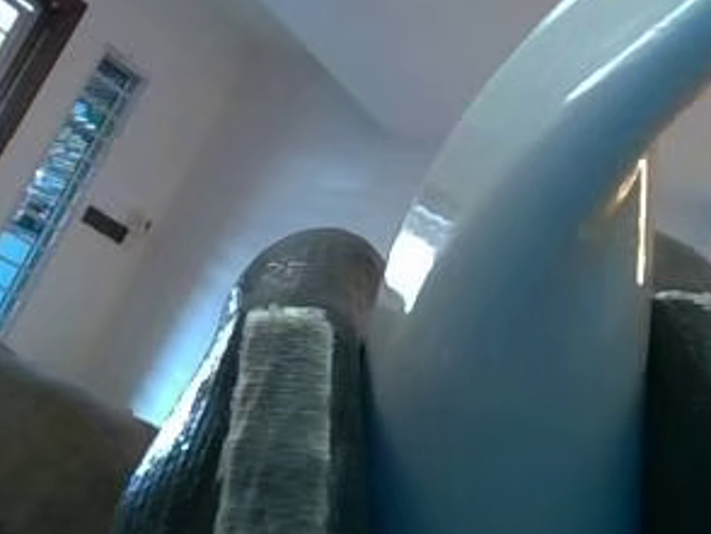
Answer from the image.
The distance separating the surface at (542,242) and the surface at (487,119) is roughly 1.2 cm.
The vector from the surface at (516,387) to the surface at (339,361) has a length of 1.2 cm.
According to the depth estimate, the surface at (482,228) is 6.3 cm from the camera.
